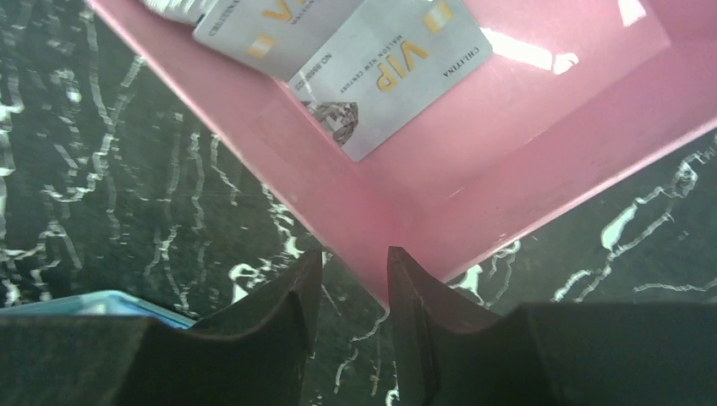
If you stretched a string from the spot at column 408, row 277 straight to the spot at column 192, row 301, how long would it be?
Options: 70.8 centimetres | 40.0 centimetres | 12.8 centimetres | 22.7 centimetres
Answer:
22.7 centimetres
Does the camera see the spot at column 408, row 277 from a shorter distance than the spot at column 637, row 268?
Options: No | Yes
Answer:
Yes
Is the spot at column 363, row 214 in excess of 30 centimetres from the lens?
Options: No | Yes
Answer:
No
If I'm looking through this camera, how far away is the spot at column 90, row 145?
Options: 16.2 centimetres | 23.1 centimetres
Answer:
23.1 centimetres
